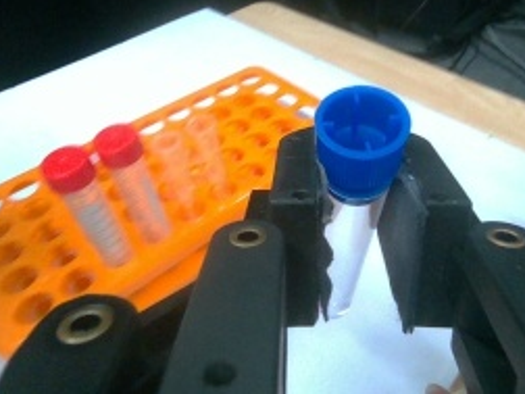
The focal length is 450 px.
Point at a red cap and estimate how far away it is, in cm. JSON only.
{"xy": [67, 169], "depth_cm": 18.9}
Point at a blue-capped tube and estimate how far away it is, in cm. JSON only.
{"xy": [363, 117], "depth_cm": 7.3}
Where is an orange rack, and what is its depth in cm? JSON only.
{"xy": [28, 261], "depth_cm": 24.0}
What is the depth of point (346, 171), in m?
0.07
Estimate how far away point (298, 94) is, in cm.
35.1
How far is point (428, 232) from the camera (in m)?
0.07
